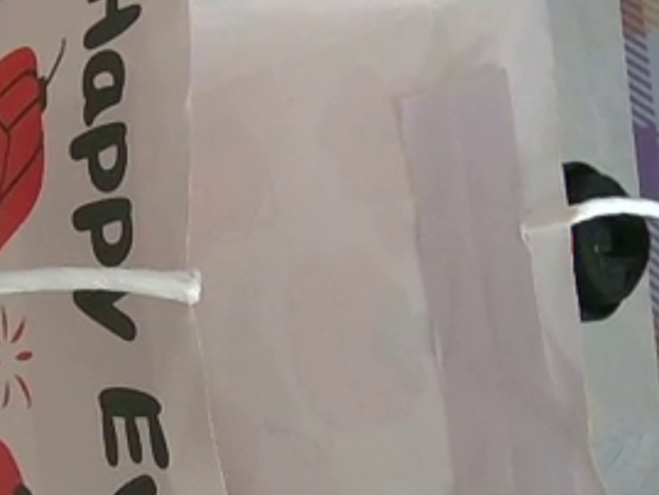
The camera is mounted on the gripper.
Depth of the spot at (523, 140) from the viewer (centimetres)? Number only.
24.5

Depth ordering question: the spot at (18, 77) in front of the spot at (647, 172) relative to the camera?
yes

How far away does the spot at (488, 64) sit from the point where this was shot (centimetres)? Number only.
24.9

